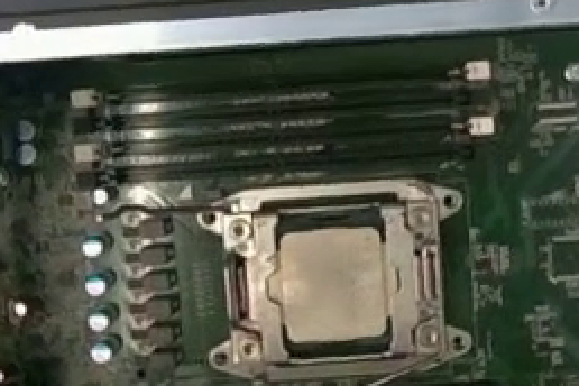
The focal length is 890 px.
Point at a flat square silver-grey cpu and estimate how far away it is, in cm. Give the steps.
Pixel: (335, 274)
Edge pixels: (329, 228), (335, 342)
Size in pixels = sqrt((335 - 329)^2 + (342 - 228)^2) = 114 px
Real size: about 4.5 cm
Distance from the camera = focal length * real size / size in pixels = 890 * 4.5 / 114 = 35.1 cm
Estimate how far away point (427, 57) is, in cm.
34.9
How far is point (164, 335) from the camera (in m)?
0.347
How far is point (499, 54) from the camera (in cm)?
35.0
